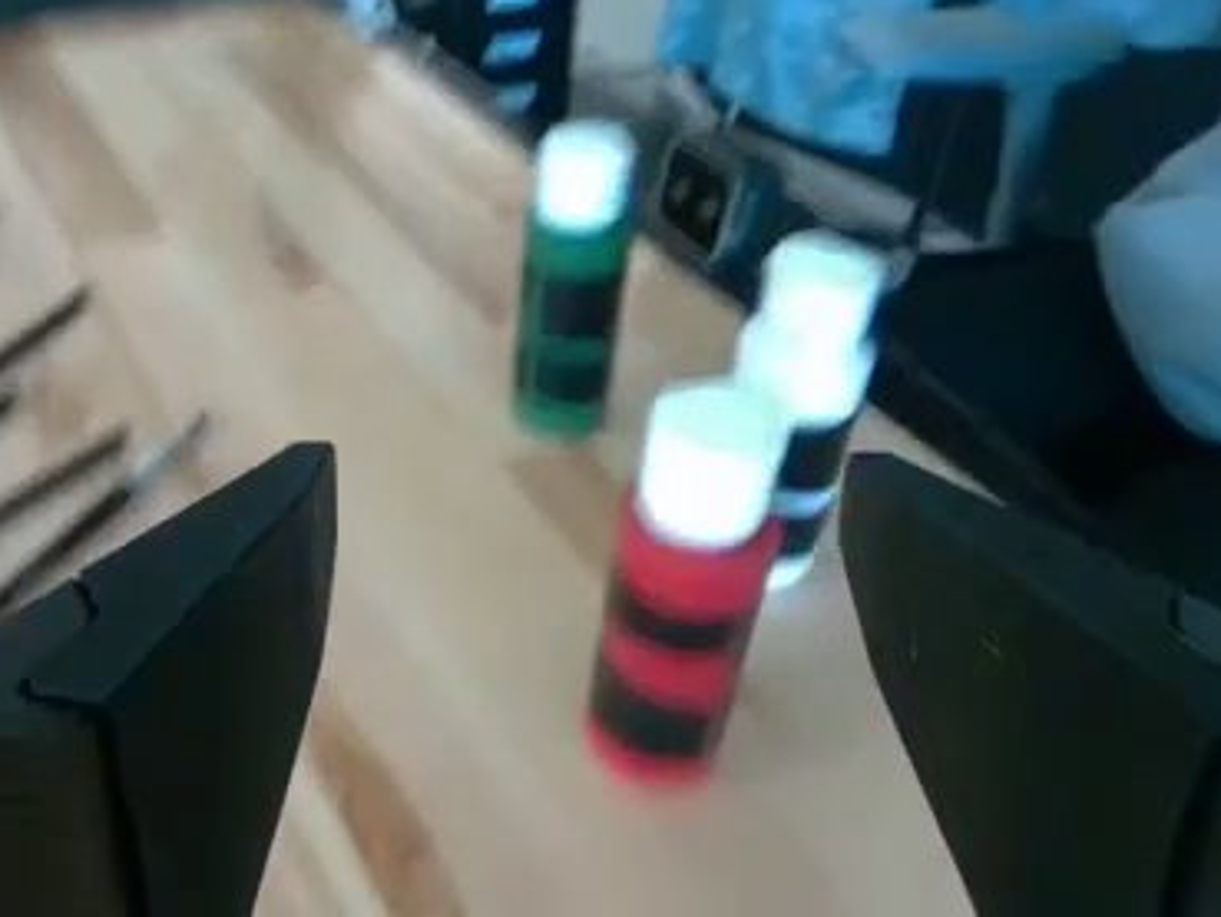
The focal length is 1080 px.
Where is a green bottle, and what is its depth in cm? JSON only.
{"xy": [580, 226], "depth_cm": 31.6}
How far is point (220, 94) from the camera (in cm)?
58.5
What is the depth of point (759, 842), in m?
0.24
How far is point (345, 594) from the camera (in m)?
0.30
